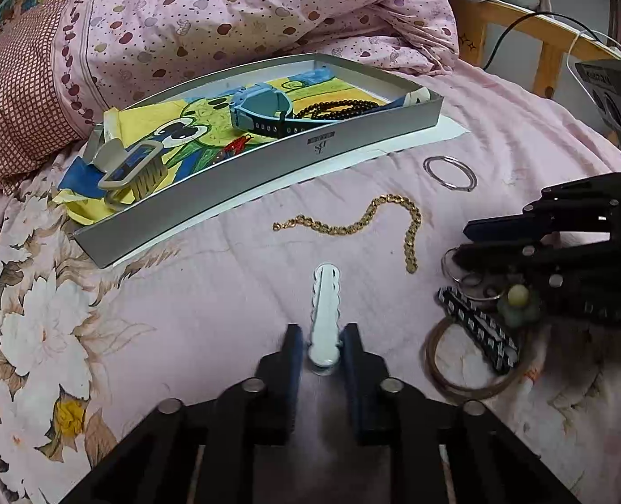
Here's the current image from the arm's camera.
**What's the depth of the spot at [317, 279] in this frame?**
13.9 cm

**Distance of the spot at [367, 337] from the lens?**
11.6 cm

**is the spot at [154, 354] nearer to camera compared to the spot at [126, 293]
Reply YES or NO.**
YES

